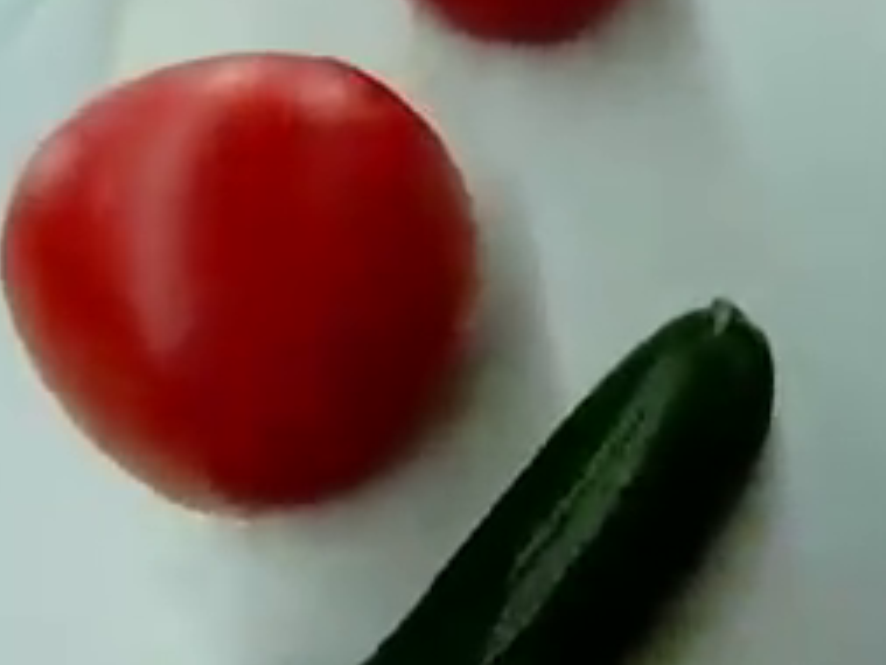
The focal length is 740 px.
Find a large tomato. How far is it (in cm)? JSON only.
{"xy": [243, 274], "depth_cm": 8.6}
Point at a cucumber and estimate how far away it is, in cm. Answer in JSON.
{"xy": [537, 600], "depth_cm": 10.8}
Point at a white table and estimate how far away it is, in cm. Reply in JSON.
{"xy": [870, 197], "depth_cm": 14.7}
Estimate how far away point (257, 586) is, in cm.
13.2
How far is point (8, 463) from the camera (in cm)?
14.3
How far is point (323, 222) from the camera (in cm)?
9.1
